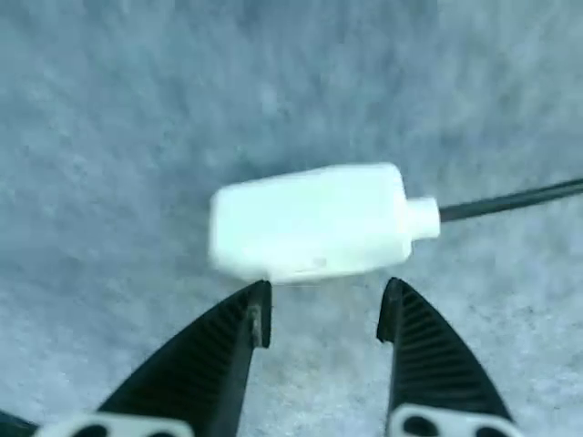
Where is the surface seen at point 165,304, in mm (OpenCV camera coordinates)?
(-47, 29, 142)

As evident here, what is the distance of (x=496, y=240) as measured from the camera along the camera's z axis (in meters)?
0.121

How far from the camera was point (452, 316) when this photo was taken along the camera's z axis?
0.457ft

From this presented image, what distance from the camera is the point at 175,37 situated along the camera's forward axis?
93 millimetres

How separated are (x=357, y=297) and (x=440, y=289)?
0.087ft

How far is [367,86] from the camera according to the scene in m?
0.097

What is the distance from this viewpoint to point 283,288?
13.5 cm

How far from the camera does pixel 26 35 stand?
9.4cm

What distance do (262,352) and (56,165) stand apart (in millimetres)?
94

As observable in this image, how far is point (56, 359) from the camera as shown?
0.540ft

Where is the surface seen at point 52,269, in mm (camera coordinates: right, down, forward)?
(-82, 16, 135)

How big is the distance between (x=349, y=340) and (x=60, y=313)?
104 millimetres

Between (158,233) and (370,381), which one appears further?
(370,381)

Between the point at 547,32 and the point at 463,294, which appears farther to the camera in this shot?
the point at 463,294

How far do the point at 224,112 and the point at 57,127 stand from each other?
0.044 m

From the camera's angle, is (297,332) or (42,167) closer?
(42,167)

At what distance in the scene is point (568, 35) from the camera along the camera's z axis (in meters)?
0.088

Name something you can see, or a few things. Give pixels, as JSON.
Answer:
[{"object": "white outlet socket", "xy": [309, 221]}]
